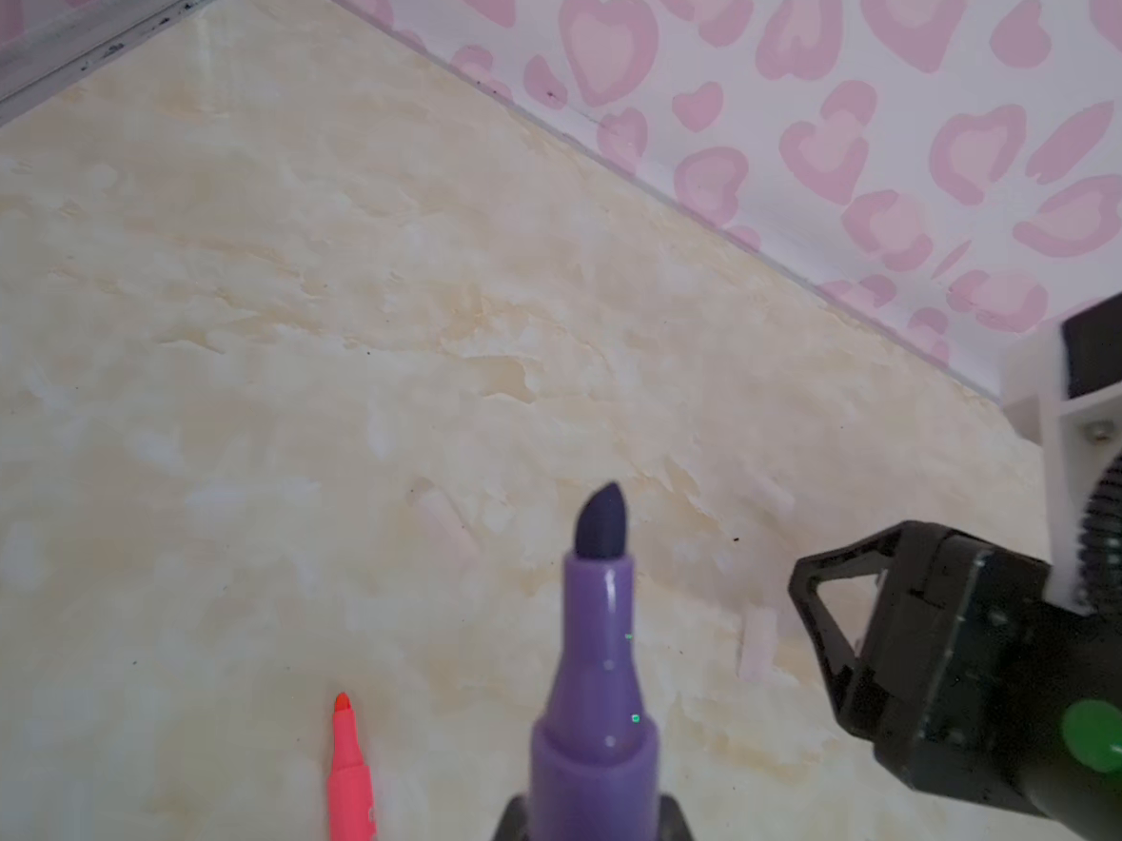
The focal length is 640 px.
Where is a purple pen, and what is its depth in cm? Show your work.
Pixel: (593, 689)
Edge pixels: (530, 760), (658, 761)
Apparent size = √((658 − 530)² + (761 − 760)²) = 128 px
Actual size ≈ 1.3 cm
Depth = focal length × actual size ÷ apparent size = 640 × 1.3 ÷ 128 = 6.5 cm
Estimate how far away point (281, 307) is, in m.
0.322
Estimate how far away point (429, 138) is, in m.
0.427
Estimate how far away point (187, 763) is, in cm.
22.1
